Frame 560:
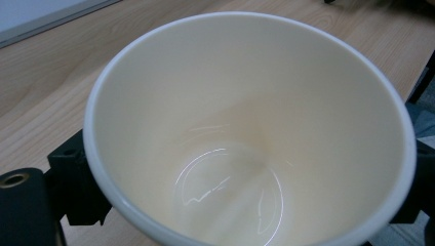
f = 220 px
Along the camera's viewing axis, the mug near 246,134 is 15.4 cm out.
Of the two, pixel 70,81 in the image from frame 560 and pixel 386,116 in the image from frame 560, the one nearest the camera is pixel 386,116 in the image from frame 560.
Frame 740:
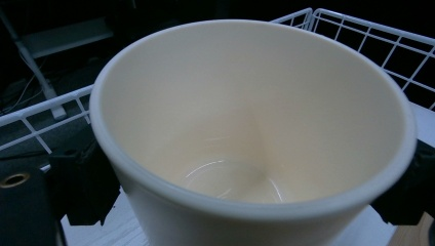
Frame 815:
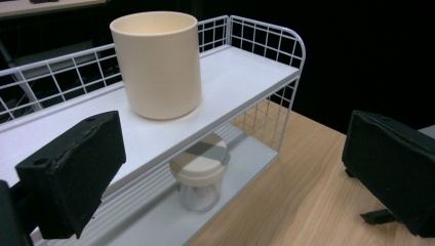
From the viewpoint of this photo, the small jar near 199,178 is 28.0 cm away.
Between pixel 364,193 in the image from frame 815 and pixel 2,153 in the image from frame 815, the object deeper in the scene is pixel 364,193 in the image from frame 815.
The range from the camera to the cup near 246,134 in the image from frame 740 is 16.1 cm.
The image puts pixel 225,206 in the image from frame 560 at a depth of 13.0 cm.
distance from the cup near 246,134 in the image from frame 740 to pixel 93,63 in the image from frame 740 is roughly 206.4 cm
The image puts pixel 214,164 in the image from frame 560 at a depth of 15.3 cm.
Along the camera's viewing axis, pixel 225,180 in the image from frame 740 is 15.5 cm out.
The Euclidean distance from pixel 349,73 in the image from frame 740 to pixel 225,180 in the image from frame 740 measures 10.1 cm.
